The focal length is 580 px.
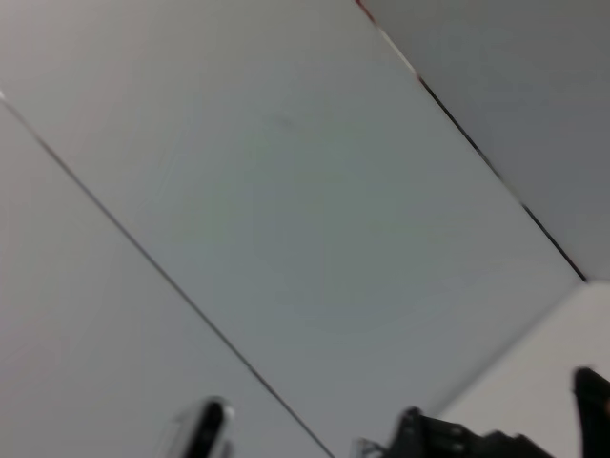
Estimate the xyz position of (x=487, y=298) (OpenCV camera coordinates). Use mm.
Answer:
(234, 90, 770)

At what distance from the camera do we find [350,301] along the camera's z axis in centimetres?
74.1

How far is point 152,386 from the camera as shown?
0.710 m

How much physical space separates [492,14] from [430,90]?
0.160 metres

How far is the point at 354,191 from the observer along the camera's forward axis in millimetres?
743

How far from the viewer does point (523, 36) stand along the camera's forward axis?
598 millimetres

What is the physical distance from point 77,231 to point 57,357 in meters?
0.152

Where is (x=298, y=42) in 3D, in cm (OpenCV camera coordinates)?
(-1.6, -23.9, 73.7)

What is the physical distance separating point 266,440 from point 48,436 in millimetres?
260

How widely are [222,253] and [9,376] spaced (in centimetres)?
28.6

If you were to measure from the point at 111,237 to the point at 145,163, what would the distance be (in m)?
0.098

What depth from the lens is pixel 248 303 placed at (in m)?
0.722

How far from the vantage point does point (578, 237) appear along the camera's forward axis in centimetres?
72.9

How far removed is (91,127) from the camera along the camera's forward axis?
0.698 meters

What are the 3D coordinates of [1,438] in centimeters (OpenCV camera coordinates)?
(-36.4, 24.5, 68.3)

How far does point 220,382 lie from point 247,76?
1.256ft

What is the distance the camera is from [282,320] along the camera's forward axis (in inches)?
28.66

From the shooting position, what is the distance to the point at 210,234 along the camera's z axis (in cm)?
71.6
